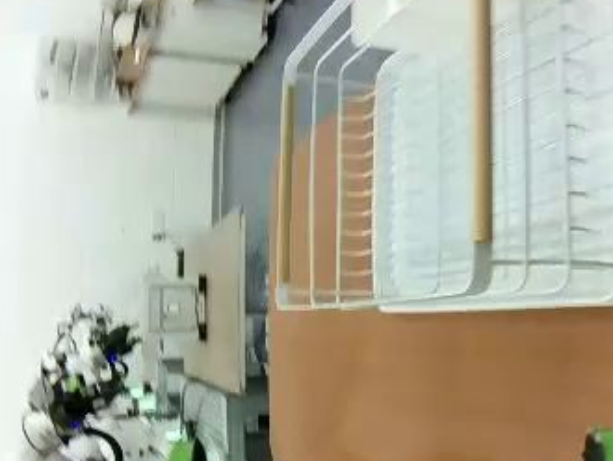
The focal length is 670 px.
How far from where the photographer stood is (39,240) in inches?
146.65

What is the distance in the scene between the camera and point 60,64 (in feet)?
12.835

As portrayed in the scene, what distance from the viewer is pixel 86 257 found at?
12.540 ft

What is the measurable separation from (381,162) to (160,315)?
7.246ft

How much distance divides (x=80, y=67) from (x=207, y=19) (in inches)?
35.64

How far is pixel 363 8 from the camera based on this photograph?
2.054 feet

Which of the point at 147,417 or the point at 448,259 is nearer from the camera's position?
the point at 448,259

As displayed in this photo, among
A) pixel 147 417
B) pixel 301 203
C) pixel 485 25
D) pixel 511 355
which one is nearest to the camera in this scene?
pixel 485 25

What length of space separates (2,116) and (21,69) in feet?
1.022

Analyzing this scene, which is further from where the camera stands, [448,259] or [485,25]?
[448,259]

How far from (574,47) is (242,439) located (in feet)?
6.708

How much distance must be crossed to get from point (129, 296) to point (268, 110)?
135.3 centimetres

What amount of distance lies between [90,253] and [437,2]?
141.07 inches

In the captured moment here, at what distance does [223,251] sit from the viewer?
2.331 m

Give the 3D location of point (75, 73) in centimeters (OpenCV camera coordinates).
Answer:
(-144.4, -97.4, 394.3)

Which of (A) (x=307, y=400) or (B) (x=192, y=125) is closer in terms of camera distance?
(A) (x=307, y=400)

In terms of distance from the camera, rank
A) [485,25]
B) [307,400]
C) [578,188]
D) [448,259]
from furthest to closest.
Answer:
[307,400]
[448,259]
[578,188]
[485,25]

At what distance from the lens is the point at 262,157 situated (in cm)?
361.1

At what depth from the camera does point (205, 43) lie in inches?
149.79

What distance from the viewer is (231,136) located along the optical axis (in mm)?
4336

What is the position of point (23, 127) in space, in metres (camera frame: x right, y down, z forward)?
(-1.710, -0.632, 3.784)

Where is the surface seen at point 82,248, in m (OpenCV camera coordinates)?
(-1.321, 0.086, 3.820)

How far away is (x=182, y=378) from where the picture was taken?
9.883 feet
